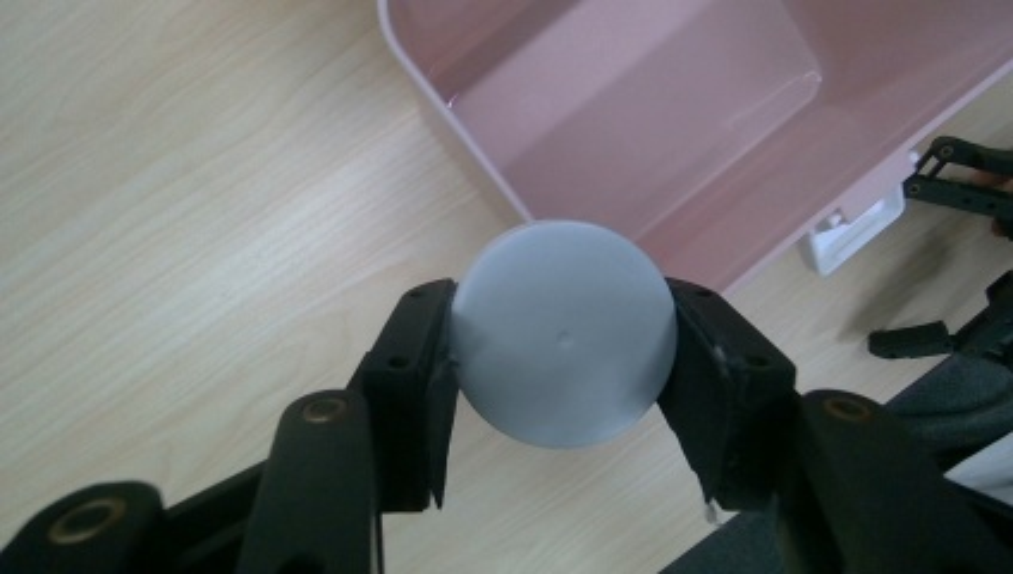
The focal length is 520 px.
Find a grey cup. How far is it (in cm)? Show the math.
Location: (562, 331)
Opposite edges: (450, 334), (677, 334)
Span in the image = 677 - 450 = 227 px
Real span: about 4.0 cm
Distance from the camera = focal length * real span / span in the image = 520 * 4.0 / 227 = 9.2 cm
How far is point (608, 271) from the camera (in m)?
0.090
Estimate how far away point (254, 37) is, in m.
0.273
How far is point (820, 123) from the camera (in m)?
0.280
